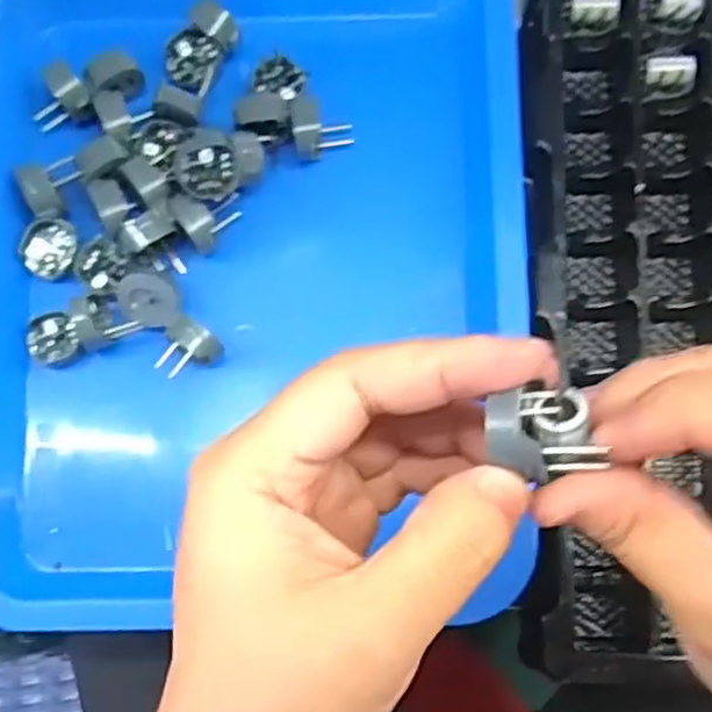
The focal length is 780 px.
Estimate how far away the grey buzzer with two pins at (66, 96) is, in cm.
39.1
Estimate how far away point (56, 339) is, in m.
0.38
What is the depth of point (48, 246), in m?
0.38
